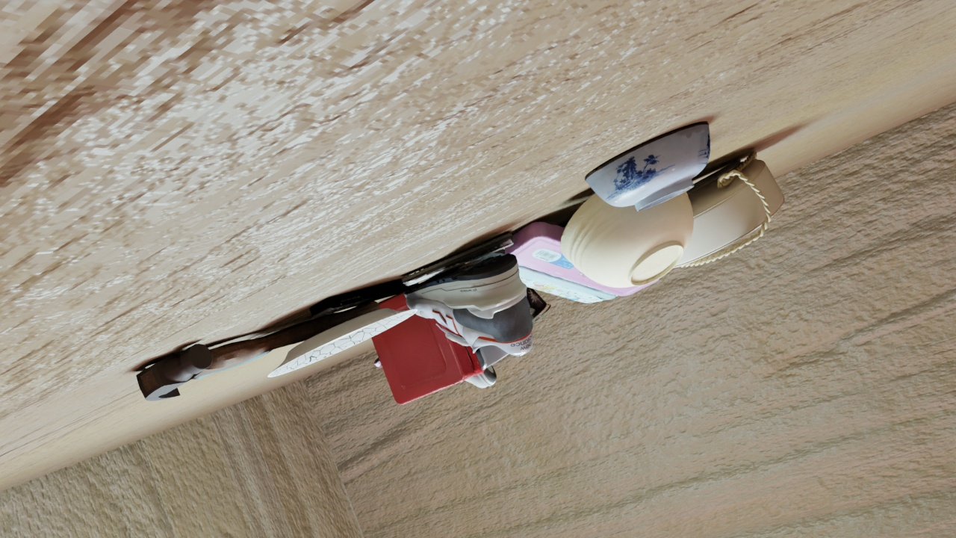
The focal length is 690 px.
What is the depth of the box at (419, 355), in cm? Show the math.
Opposite edges: (399, 294), (437, 391)
Real size across the line of sight ≈ 15.5 cm
Apparent size = √((437 − 399)² + (391 − 294)²) = 104 px
Depth = focal length × real size ÷ apparent size = 690 × 15.5 ÷ 104 = 102.8 cm
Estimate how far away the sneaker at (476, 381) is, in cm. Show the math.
Opposite edges: (375, 366), (496, 377)
Real size across the line of sight ≈ 20.2 cm
Apparent size = √((496 − 375)² + (377 − 366)²) = 121 px
Depth = focal length × real size ÷ apparent size = 690 × 20.2 ÷ 121 = 115.2 cm
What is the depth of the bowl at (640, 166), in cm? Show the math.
Opposite edges: (587, 184), (709, 130)
Real size across the line of sight ≈ 11.7 cm
Apparent size = √((709 − 587)² + (184 − 130)²) = 133 px
Depth = focal length × real size ÷ apparent size = 690 × 11.7 ÷ 133 = 60.7 cm
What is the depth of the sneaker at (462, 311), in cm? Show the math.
Opposite edges: (408, 307), (518, 267)
Real size across the line of sight ≈ 14.3 cm
Apparent size = √((518 − 408)² + (307 − 267)²) = 117 px
Depth = focal length × real size ÷ apparent size = 690 × 14.3 ÷ 117 = 84.3 cm
